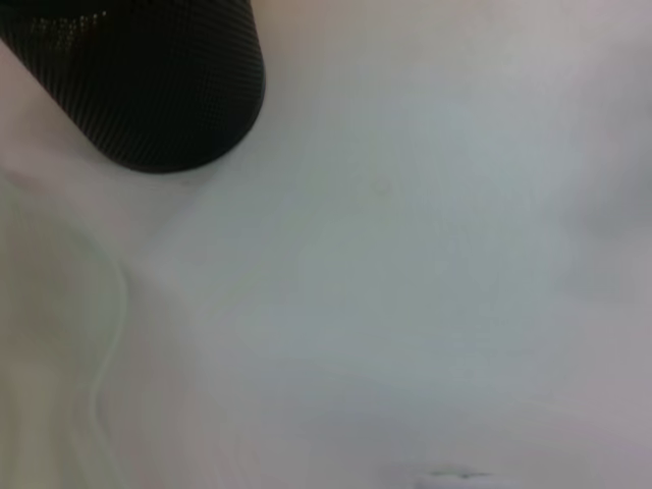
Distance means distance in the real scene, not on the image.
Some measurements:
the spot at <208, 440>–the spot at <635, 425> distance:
15 cm.
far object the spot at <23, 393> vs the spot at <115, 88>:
The spot at <23, 393>.
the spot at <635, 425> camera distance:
21 cm.
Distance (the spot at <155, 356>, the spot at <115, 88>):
10 cm.
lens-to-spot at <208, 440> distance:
22 cm.
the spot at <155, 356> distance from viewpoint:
23 cm.
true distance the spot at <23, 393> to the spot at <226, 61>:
14 cm.
